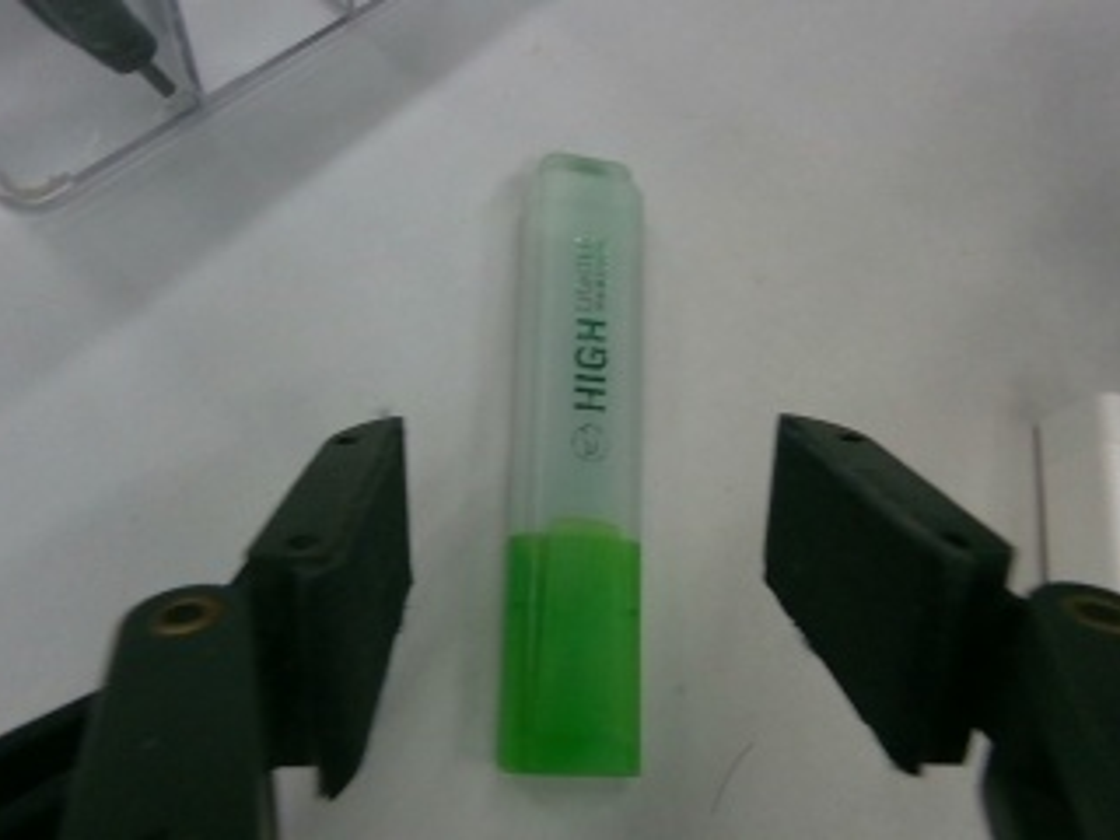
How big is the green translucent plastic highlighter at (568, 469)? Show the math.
Physical size ≈ 12.2 cm
Endpoints: (568, 155), (568, 775)
Size in pixels = 775 − 155 = 620 px
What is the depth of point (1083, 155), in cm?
21.0
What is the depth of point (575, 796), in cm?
13.3
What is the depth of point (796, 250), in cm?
18.0
